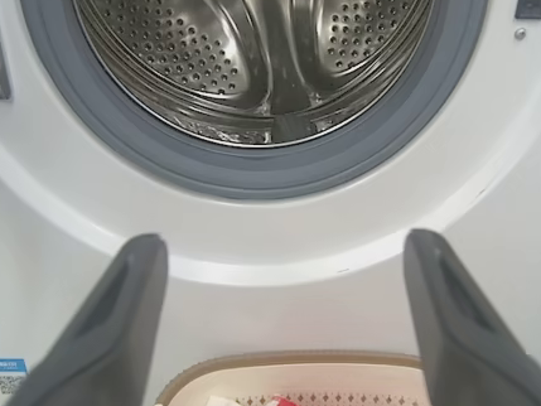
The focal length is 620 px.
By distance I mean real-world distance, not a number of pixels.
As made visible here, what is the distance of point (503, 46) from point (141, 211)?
0.990 feet

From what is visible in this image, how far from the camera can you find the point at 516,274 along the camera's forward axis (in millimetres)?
521

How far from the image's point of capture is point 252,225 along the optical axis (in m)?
0.51

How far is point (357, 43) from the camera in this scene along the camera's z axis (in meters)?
0.44

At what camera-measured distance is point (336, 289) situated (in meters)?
0.53

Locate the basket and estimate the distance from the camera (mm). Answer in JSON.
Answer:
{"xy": [295, 365], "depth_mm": 558}

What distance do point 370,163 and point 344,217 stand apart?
54 millimetres

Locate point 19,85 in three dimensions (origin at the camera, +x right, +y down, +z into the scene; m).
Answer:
(-0.176, -0.083, 0.433)

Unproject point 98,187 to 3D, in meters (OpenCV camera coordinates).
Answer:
(-0.132, -0.012, 0.485)

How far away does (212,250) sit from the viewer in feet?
1.71

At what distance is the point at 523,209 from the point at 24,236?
15.34 inches

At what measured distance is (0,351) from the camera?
557 mm

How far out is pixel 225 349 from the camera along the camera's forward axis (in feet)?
1.84

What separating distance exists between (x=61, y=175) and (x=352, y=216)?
231 millimetres

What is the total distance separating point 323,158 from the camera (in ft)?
1.58
